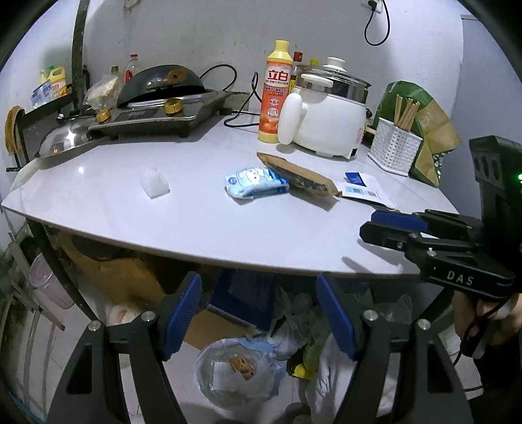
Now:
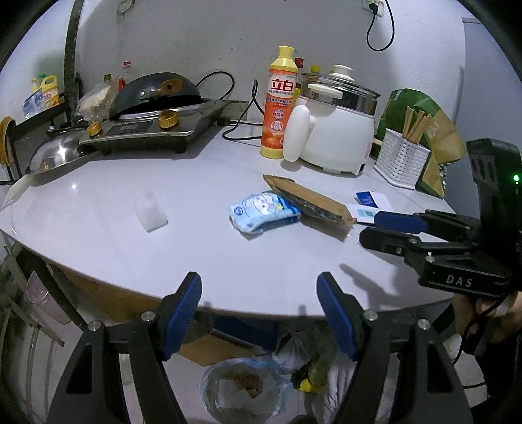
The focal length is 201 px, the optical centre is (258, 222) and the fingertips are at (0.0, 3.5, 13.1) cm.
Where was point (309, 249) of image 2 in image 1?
[295, 215]
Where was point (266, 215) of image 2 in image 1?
[257, 184]
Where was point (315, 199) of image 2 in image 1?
[302, 172]
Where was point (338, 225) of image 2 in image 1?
[324, 197]
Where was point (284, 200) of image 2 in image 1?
[274, 173]
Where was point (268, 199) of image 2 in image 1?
[259, 172]
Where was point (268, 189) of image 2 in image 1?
[260, 165]
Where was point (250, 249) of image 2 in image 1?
[241, 214]
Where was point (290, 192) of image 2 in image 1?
[280, 166]
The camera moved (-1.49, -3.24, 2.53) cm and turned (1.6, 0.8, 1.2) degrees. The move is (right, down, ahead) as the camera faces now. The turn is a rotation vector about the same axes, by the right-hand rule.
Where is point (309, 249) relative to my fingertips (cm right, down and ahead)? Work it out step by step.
In image 1: (295, 215)
Lens distortion: small
With the camera's turn undone = (295, 215) rotated by (-1.6, -0.8, -1.2) degrees = (292, 220)
Parallax in y = 220 - 249 = -29 px
Pixels from centre = 220 - 222 = -2 px
Depth = (focal length * move down - pixels from centre * move ahead) / parallax = (201 * (-3.24) - (-2) * 2.53) / (-29) = (-651.24 - (-5.06)) / (-29) = -646.18 / (-29) = 22.3 cm
Right of the camera ≈ 5.9 cm
Down from the camera ≈ 3.0 cm
From the fingertips = (right, down, depth) - fingertips = (5.9, 3.0, 22.3) - (0.0, 3.5, 13.1) = (5.9, -0.5, 9.2) cm
If I closed now, would that point be between the fingertips? no
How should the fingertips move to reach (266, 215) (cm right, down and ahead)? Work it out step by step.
In image 1: (257, 184)
Lens distortion: small
With the camera's turn undone = (257, 184) rotated by (-1.6, -0.8, -1.2) degrees = (253, 190)
Parallax in y = 190 - 215 = -25 px
Pixels from centre = 190 - 222 = -32 px
Depth = (focal length * move down - pixels from centre * move ahead) / parallax = (201 * (-3.24) - (-32) * 2.53) / (-25) = (-651.24 - (-80.96)) / (-25) = -570.28 / (-25) = 22.8 cm
Right of the camera = (x - centre x) * depth / focal length = (266 - 258) * 22.8 / 201 = 0.9 cm
Down from the camera = (y - centre y) * depth / focal length = (215 - 222) * 22.8 / 201 = -0.8 cm
From the fingertips = (right, down, depth) - fingertips = (0.9, -0.8, 22.8) - (0.0, 3.5, 13.1) = (0.9, -4.3, 9.7) cm
If I closed now, would that point be between the fingertips? no
